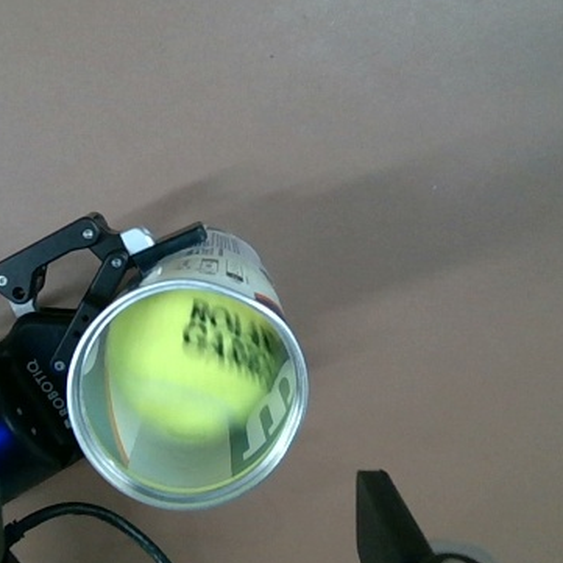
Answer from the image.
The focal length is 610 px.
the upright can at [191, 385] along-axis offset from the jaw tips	5 centimetres.
